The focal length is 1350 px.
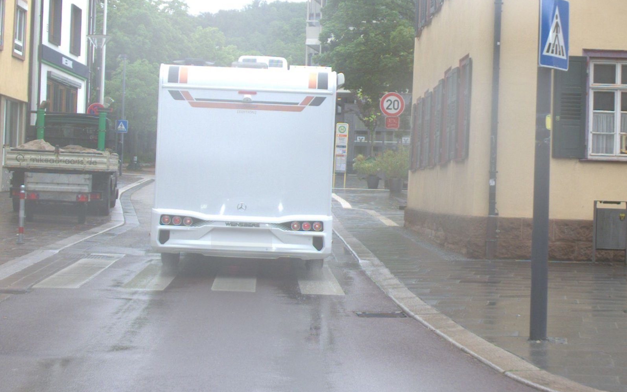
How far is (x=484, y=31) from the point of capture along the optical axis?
69.6ft

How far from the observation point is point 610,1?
66.8 feet

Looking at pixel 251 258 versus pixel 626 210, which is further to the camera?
pixel 626 210

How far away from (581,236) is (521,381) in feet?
36.9

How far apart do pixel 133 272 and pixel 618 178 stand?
7.91 metres

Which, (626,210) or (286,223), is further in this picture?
(626,210)

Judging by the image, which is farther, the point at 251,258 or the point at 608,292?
the point at 608,292

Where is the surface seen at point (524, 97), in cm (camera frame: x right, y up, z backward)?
(318, 147, -2034)

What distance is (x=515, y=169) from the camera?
66.7 feet

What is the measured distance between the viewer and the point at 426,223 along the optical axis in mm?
29162

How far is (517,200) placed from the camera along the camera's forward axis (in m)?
20.3

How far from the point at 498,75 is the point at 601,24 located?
1741mm

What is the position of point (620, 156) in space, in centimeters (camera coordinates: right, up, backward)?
(464, 60, -2042)

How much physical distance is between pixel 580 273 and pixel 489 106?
2.85 metres

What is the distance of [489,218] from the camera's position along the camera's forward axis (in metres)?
20.3

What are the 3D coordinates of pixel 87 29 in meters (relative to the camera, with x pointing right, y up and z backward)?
(-8.62, 6.29, -51.18)

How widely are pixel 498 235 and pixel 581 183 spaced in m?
1.49

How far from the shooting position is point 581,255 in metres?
20.2

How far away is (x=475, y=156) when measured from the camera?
22.3 meters

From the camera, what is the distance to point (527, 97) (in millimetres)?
20343

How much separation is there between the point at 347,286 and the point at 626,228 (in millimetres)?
5355
